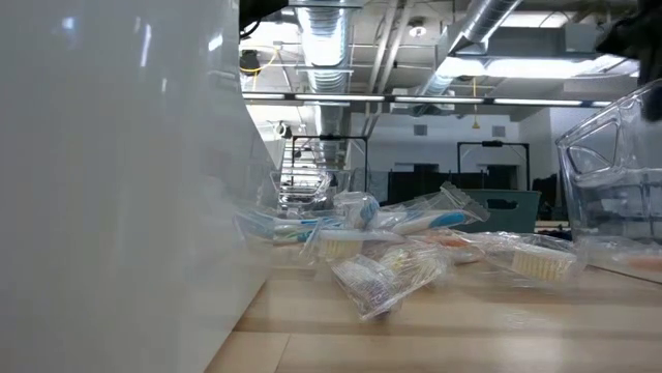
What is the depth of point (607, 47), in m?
0.325
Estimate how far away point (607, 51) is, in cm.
32.5
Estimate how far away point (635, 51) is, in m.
0.316
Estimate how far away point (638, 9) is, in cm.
29.0
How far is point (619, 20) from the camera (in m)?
0.294
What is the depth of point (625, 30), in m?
0.310
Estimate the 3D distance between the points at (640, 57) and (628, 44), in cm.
1.7
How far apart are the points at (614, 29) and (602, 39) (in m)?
0.017
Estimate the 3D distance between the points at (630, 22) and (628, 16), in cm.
0.7
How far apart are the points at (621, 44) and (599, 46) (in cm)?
2.3
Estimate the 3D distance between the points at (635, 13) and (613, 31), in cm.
1.9
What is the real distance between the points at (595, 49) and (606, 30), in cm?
1.9
